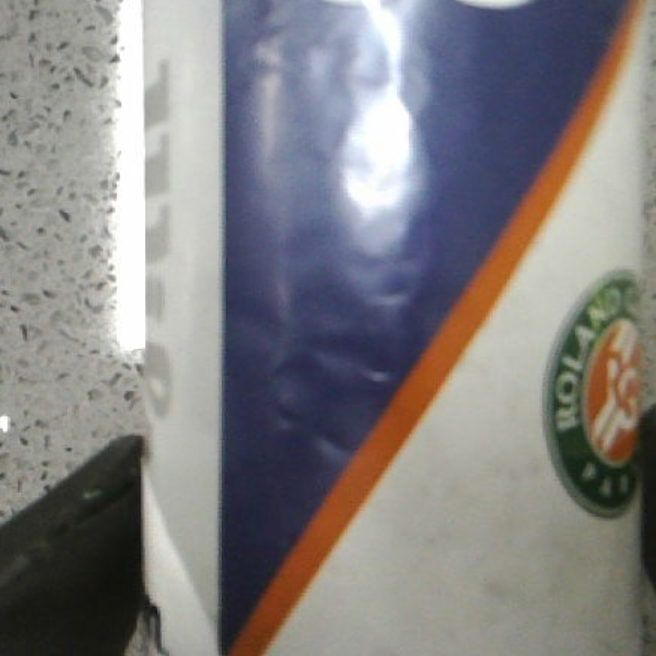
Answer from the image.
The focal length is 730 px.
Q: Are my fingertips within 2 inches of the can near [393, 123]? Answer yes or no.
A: no
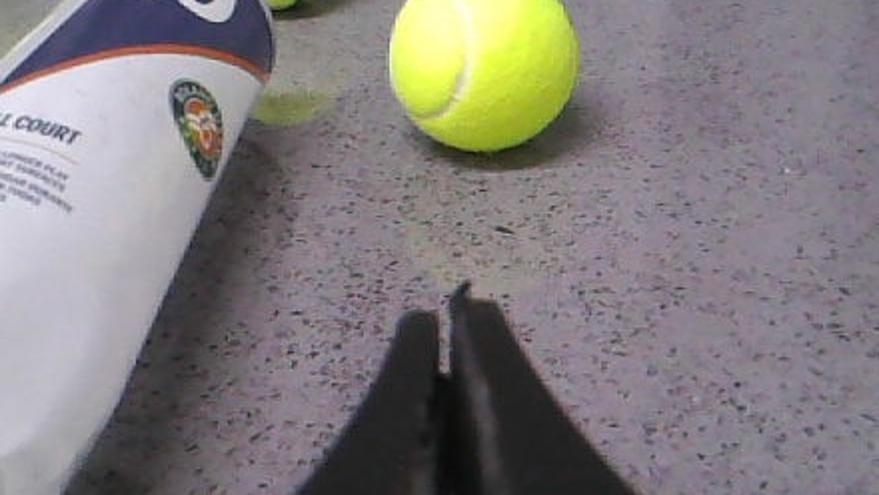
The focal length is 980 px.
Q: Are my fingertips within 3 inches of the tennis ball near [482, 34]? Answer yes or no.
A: no
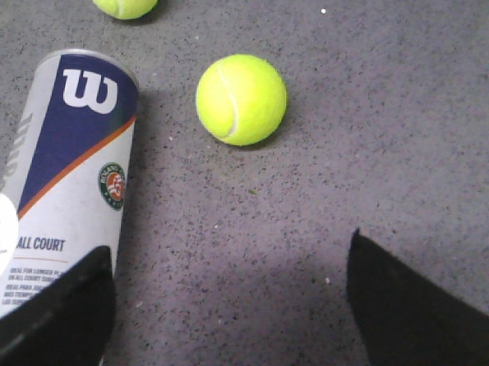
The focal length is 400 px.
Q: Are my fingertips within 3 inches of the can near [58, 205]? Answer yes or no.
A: no
